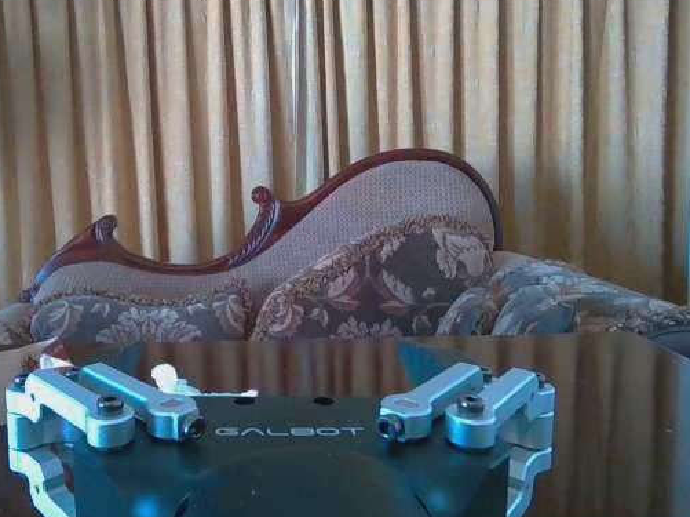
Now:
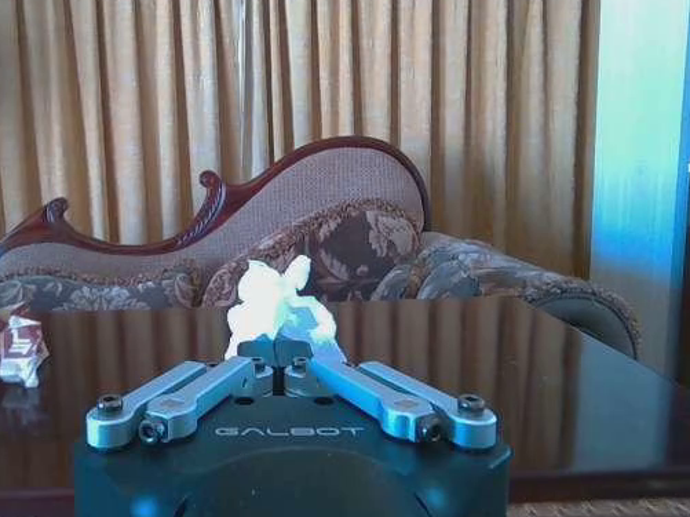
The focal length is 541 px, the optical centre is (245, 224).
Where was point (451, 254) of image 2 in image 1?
[531, 276]
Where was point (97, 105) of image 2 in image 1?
[147, 121]
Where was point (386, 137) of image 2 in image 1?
[450, 149]
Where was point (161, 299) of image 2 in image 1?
[212, 322]
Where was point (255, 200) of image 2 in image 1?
[311, 217]
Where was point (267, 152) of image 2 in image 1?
[322, 167]
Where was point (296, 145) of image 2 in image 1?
[353, 159]
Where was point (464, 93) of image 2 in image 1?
[535, 101]
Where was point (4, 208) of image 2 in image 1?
[55, 226]
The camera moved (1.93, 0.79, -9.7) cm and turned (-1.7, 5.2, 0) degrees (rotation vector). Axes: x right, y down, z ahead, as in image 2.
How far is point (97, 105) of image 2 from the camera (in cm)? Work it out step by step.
Same point in image 1: (147, 121)
Lens distortion: small
With the camera's turn undone = (147, 121) rotated by (1.7, -5.2, 0) degrees = (95, 102)
Parallax in y = 102 - 105 = -3 px, too small to triangulate
Depth ≈ 244.9 cm
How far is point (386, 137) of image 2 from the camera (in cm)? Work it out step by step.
Same point in image 1: (450, 149)
Lens distortion: small
With the camera's turn undone = (450, 149) rotated by (1.7, -5.2, 0) degrees = (396, 135)
Parallax in x = 396 - 386 = 10 px
Pixels from centre = 396 - 245 = 151 px
Depth = (focal length × move right - pixels from centre × move ahead) / parallax = (541 × 1.93 - 151 × (-9.7)) / 10 = (1044.13 - (-1464.7)) / 10 = 2508.83 / 10 = 250.9 cm
